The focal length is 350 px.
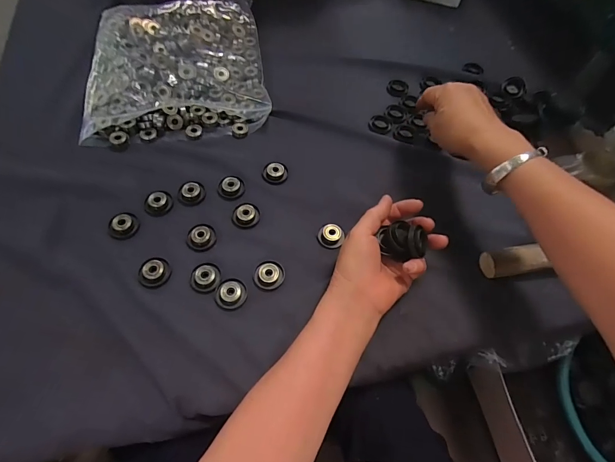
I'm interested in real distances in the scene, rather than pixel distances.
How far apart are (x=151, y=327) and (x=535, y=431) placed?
25.53 inches

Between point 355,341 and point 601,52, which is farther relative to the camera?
point 601,52

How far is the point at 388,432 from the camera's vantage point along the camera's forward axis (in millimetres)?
420

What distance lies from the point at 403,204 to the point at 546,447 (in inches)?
21.46

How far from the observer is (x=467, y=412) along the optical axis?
0.76 m

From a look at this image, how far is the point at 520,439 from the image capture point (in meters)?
0.57

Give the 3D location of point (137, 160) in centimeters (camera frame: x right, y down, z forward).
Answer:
(-22.5, -9.3, 46.0)

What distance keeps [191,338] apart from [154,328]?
0.124ft

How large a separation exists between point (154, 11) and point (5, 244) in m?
0.42

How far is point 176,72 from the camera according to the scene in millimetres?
497

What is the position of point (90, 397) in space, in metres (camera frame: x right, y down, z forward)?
(-0.188, 0.144, 0.302)

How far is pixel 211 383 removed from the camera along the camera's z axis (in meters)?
0.33

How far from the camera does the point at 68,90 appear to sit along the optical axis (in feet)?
1.72

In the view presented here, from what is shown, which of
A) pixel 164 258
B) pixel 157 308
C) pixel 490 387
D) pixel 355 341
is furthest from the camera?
pixel 490 387

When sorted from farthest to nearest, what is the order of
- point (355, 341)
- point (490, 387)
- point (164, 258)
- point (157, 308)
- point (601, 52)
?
point (490, 387) > point (601, 52) > point (164, 258) > point (157, 308) > point (355, 341)

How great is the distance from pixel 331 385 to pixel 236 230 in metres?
0.20

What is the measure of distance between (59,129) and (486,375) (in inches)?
31.57

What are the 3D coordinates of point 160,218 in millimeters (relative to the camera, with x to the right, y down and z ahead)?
(-177, -15, 420)

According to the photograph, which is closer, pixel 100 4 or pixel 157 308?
pixel 157 308

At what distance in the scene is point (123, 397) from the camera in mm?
309

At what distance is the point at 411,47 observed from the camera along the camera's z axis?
66.1 centimetres

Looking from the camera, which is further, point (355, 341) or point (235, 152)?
point (235, 152)

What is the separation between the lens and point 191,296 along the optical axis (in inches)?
14.41
